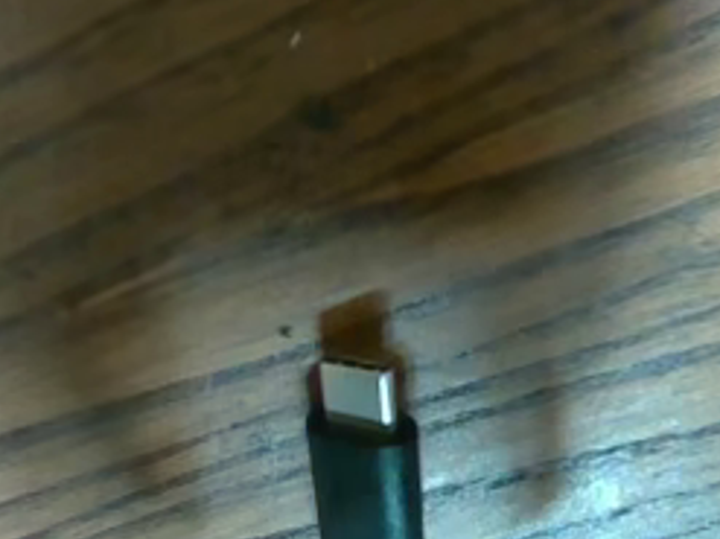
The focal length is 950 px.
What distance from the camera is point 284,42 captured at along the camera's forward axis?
3.49 inches

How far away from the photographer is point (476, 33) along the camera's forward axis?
0.289ft

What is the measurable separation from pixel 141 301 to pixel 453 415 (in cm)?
3.6

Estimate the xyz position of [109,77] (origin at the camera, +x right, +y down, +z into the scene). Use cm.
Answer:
(-2.3, -1.8, 9.0)

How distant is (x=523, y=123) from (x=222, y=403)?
44mm

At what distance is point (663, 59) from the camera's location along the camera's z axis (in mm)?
88

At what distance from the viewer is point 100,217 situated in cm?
9.6

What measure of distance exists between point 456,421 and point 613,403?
0.017m

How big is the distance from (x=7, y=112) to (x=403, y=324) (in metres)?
0.044

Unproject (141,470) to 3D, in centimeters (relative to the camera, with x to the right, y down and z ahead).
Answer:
(-2.5, 2.3, 10.7)

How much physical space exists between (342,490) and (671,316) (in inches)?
1.56

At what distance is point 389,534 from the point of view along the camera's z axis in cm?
10.1

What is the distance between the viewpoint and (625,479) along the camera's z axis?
107mm

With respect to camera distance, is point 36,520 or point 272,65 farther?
point 36,520

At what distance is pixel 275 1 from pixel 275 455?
0.162ft

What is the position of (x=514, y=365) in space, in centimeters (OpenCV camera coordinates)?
(1.7, 1.0, 10.1)

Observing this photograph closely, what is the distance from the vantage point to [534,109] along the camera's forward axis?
0.297 feet

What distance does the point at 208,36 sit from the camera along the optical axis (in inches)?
3.49

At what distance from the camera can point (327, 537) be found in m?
0.104

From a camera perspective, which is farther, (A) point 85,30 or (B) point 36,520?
(B) point 36,520
